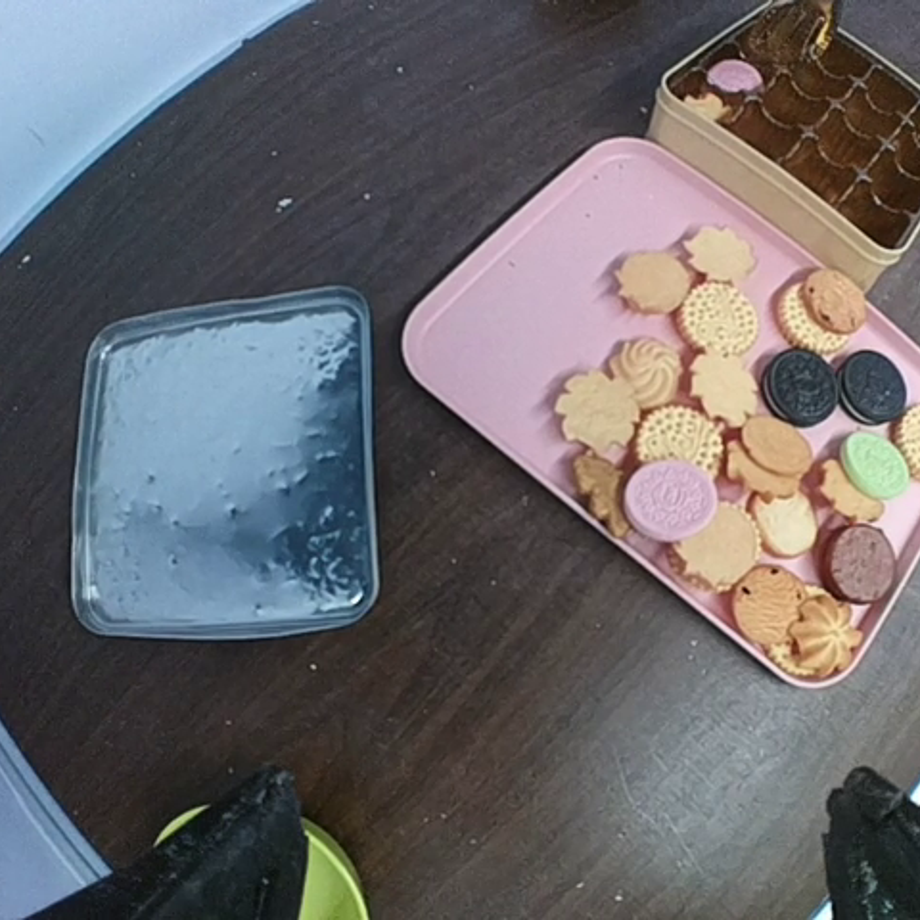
Query: Toward which side of the image, left or right, must the dark red cookie at 859,556 move to be horizontally centred?
Result: Left.
Query: Estimate the width of the pink cookie at 671,493: is it below 3 centimetres? Yes or no?
Result: No.
Query: Relative to the green cookie at 873,460, where is the pink cookie at 671,493 along the camera's left/right, up/down and forward/back axes? In cm, please.
Result: Left 12.2 centimetres, down 1.7 centimetres, back 2.6 centimetres.
Query: In the wrist camera image, does the pink tray at 528,315 need to be moved right or left to be at the dark red cookie at 859,556?
Result: Right.
Query: To get the pink cookie at 671,493 onto the pink tray at 528,315, is the required image direction down or up?
Result: Up.
